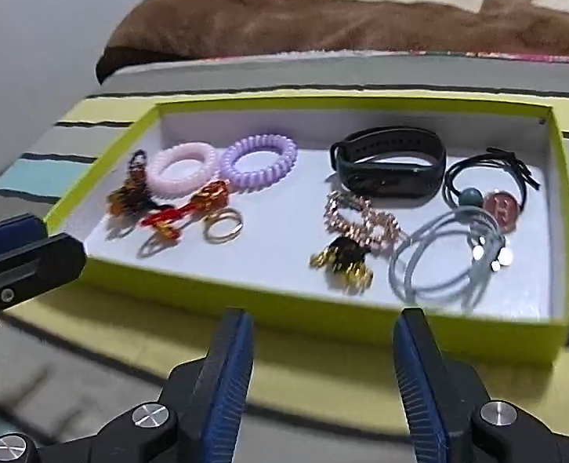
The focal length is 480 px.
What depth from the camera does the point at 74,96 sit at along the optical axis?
1476 millimetres

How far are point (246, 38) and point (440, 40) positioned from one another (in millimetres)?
302

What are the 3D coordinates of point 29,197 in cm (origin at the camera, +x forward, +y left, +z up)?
(35.6, 21.0, 2.5)

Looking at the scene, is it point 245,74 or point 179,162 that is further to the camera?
point 245,74

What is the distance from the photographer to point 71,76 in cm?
143.8

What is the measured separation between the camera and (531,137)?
250mm

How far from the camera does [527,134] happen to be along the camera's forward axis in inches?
9.89

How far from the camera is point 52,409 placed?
0.206 metres

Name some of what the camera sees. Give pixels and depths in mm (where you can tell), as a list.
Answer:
- black charm [348, 255]: 223 mm
- green-rimmed tray [480, 337]: 166 mm
- gold ring [222, 225]

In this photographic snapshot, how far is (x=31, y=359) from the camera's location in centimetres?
23.3

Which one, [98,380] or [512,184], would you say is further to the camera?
[512,184]

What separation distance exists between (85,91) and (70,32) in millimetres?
212

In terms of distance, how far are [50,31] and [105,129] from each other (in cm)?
120.7

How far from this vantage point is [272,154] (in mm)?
317

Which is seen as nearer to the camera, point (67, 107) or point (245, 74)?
point (245, 74)

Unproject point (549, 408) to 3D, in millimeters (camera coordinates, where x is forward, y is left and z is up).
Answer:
(154, -98, -69)

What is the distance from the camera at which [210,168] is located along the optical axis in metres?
0.310

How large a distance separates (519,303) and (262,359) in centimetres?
11.5
